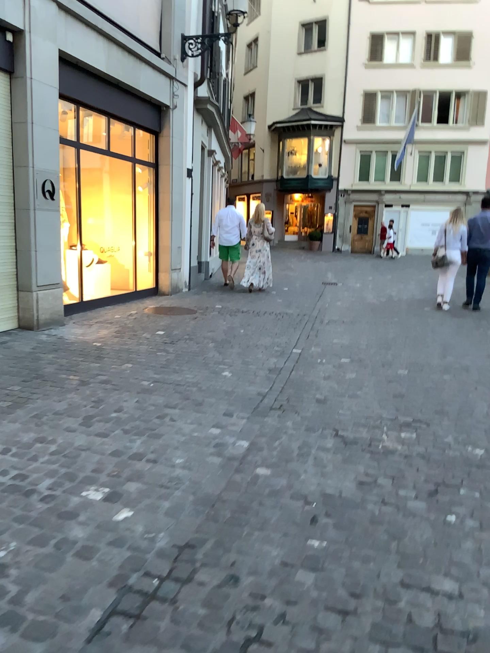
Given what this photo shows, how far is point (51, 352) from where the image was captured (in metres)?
4.95

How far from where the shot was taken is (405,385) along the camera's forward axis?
440 centimetres

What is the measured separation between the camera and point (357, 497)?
263cm

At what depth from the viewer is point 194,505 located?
256 centimetres

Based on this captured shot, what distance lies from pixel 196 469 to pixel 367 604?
49.7 inches

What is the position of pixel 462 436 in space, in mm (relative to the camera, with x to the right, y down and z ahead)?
(1366, 733, 3396)

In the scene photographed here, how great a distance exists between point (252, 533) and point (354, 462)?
92 cm

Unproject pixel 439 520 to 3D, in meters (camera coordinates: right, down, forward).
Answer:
(0.88, 0.90, 2.43)

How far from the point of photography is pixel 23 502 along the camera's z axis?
8.21 ft

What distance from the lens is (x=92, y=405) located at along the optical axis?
3766 millimetres

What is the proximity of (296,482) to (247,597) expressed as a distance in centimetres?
91

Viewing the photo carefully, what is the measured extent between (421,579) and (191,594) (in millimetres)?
853

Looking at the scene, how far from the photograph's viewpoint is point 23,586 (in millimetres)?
1953

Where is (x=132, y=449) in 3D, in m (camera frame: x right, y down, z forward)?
(-0.64, 0.75, 3.13)

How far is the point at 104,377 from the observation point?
4387mm

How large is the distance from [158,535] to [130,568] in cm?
24

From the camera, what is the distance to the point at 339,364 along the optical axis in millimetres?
4984
